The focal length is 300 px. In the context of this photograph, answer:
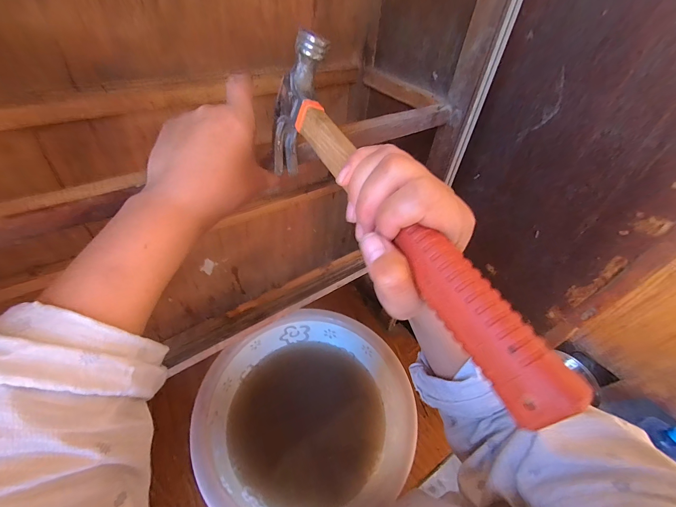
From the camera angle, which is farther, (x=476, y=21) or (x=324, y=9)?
(x=324, y=9)

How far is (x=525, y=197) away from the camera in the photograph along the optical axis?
45.1cm

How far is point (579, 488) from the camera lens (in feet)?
0.644

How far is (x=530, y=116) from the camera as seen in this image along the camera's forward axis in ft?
1.322

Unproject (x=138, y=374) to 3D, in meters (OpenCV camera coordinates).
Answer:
(-0.123, 0.074, 0.182)

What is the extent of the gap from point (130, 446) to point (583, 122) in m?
0.543

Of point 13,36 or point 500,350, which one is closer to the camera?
point 500,350

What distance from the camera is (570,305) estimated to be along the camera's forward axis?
0.462 m

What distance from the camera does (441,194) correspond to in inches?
5.85

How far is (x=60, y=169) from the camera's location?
379mm

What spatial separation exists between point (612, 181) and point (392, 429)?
1.671ft

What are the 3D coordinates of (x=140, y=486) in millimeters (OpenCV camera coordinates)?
(-132, 156, 198)

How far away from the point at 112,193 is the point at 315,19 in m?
0.410

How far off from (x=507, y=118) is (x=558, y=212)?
0.152 meters

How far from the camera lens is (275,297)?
1.425ft

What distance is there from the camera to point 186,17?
35.9cm

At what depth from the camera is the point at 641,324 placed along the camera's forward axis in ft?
4.190

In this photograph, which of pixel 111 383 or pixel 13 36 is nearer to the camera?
pixel 111 383

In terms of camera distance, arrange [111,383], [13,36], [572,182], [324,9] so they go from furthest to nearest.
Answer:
[324,9] → [572,182] → [13,36] → [111,383]

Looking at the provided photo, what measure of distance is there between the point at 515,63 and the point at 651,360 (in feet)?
5.467

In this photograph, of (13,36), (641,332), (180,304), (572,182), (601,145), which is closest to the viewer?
(13,36)

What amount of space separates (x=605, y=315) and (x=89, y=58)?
1954 mm

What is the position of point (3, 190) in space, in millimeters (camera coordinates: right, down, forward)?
(-404, -76, 358)
